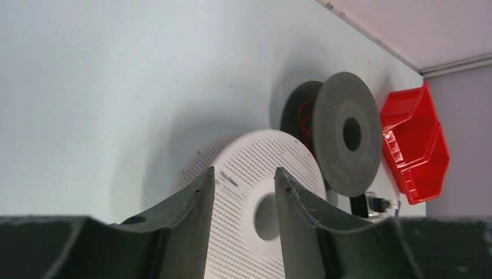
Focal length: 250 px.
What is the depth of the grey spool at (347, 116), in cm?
39.1
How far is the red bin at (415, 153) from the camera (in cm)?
60.4
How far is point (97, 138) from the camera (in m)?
0.240
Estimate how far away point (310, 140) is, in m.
0.410
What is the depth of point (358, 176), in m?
0.400
